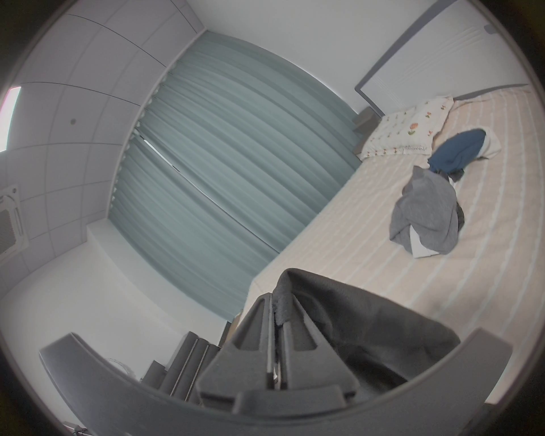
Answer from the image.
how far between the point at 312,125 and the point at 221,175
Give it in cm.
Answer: 106 cm
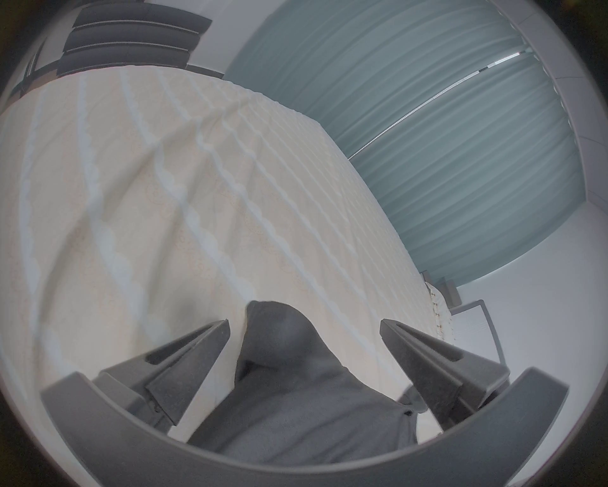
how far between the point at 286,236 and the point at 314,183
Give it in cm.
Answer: 20 cm
